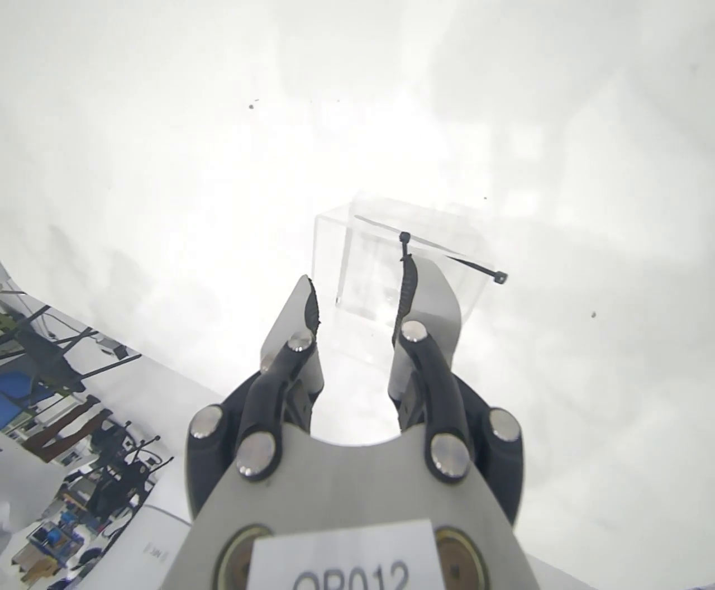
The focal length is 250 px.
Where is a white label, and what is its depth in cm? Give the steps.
Location: (395, 556)
Opposite edges: (252, 554), (437, 554)
Size in the image = 437 - 252 = 185 px
True size ≈ 3.2 cm
Distance from the camera = focal length · true size / size in the image = 250 · 3.2 / 185 = 4.3 cm
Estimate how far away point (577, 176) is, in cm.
12.1
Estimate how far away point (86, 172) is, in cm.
23.5
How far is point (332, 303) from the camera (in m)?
0.215
